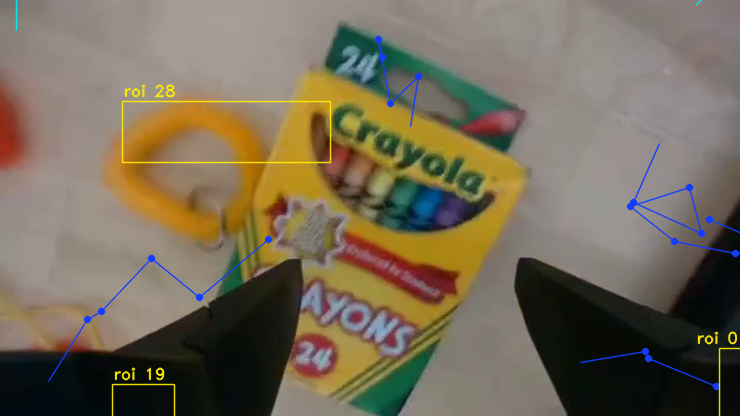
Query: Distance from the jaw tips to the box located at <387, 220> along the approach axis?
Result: Approx. 1.5 centimetres
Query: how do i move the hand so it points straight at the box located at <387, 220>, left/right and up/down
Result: Left: 0.5 centimetres and up: 1.1 centimetres
